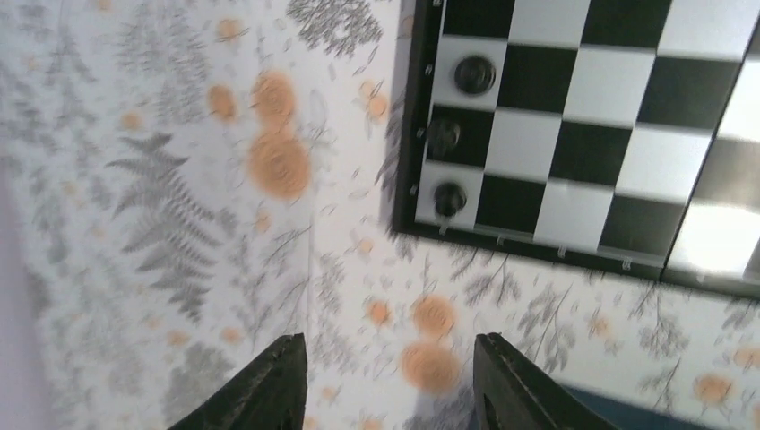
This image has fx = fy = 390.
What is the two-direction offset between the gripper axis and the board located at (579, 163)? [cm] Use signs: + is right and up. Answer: (9.4, 1.4)
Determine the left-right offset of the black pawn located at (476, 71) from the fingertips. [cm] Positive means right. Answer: 4.2
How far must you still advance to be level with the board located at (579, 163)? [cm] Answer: 11.2
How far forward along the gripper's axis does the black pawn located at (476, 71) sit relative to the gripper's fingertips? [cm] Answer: 12.8
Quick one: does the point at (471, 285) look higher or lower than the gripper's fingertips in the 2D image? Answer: higher
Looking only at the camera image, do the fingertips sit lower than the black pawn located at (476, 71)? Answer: yes
